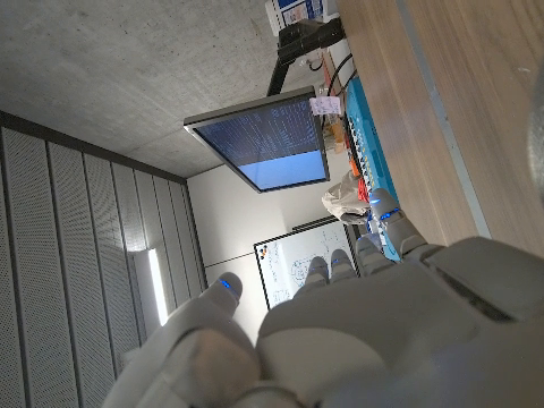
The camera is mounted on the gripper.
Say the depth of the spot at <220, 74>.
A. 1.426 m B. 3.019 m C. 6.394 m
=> A.
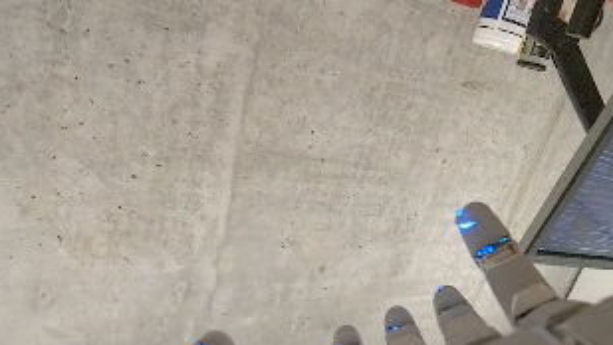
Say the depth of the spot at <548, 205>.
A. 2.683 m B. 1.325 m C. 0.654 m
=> C.
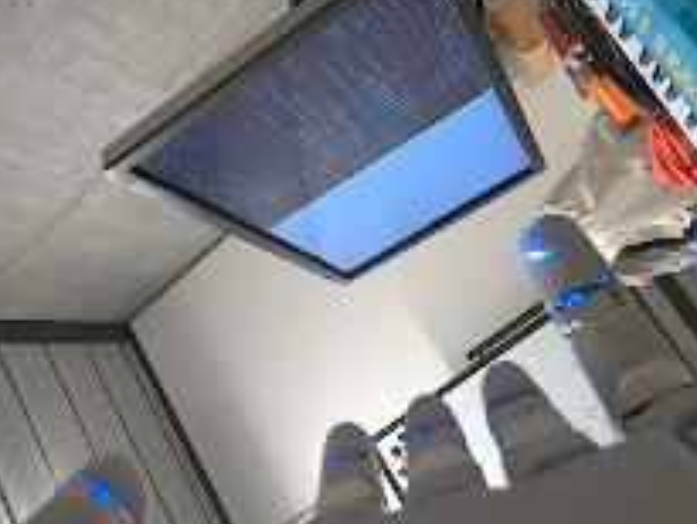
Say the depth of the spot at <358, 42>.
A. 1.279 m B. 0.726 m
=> B.
